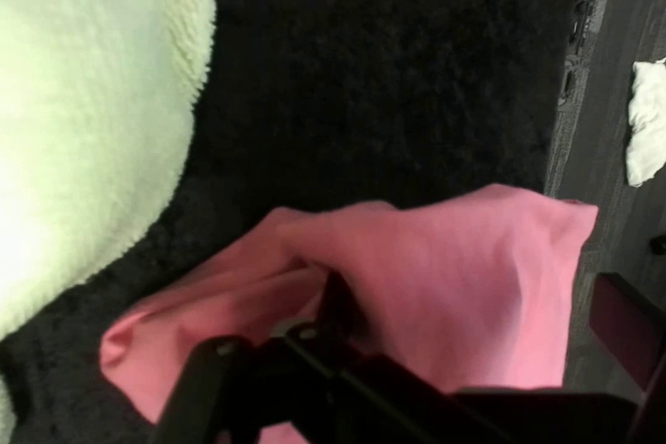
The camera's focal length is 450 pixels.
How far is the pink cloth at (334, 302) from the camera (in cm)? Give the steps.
Real span: about 17.5 cm
Edges: (116, 322), (571, 281)
Span in pixels = sqrt((571 - 116)^2 + (322 - 281)^2) = 457 px
Depth = focal length * real span / span in pixels = 450 * 17.5 / 457 = 17.2 cm
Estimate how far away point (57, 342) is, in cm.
16.5
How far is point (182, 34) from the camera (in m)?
0.13
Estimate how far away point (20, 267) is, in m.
0.11
